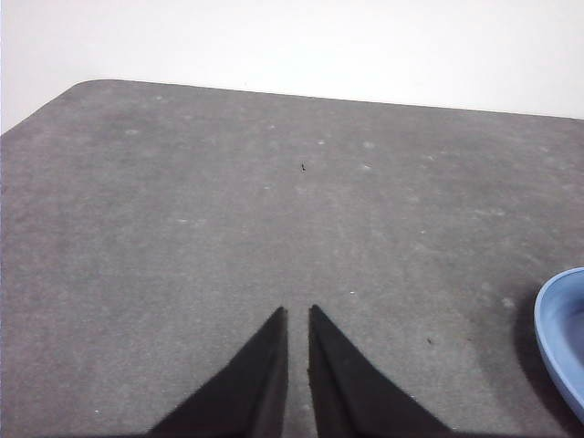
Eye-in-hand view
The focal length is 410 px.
Q1. Measure how far point (502, 182) and point (320, 206) are from each other. [cm]
A1. 24.4

Q2. Point (254, 46) from point (106, 47), distance, in cm?
A2. 23.1

Q3. What distance separates point (497, 140) from the camera, in cm?
A3. 62.3

